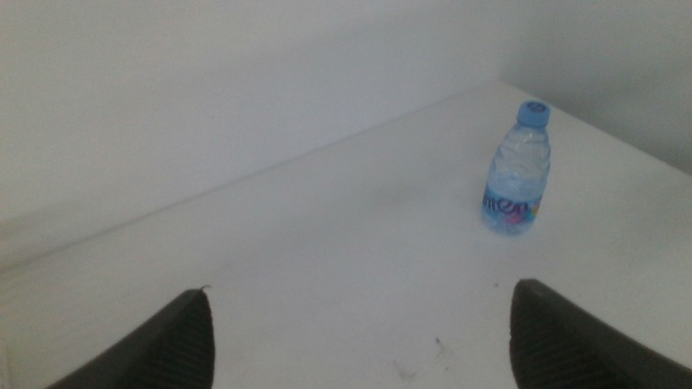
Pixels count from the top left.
Guess the length of the bottle. Tell me briefly. -> Best guess, 0.160 metres.
